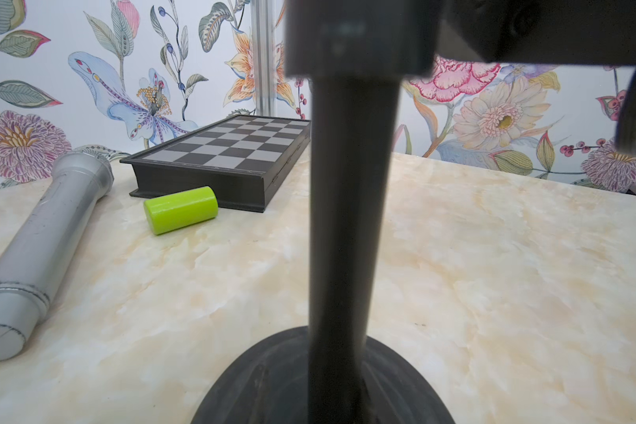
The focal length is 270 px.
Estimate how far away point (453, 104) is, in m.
0.502
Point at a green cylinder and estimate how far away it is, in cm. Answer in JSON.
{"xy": [175, 211], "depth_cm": 23.1}
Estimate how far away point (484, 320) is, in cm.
17.6
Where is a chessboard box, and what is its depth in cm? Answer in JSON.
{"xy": [246, 188], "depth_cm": 27.5}
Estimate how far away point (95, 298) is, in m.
0.175
